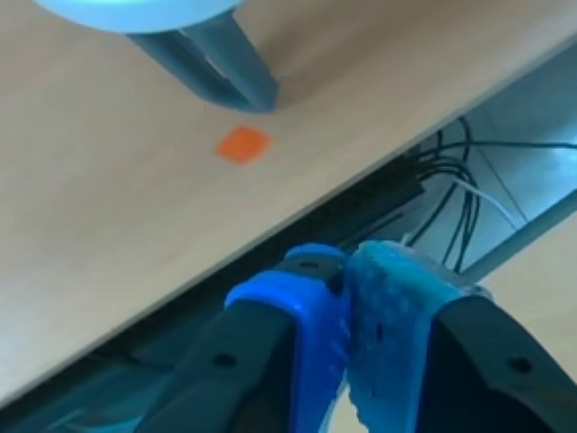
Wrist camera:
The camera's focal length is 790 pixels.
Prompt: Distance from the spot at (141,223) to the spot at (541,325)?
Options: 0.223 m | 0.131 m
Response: 0.223 m

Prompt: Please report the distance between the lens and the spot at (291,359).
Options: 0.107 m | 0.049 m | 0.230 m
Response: 0.107 m

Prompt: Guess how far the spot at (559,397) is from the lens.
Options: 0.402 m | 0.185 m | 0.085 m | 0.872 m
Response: 0.085 m

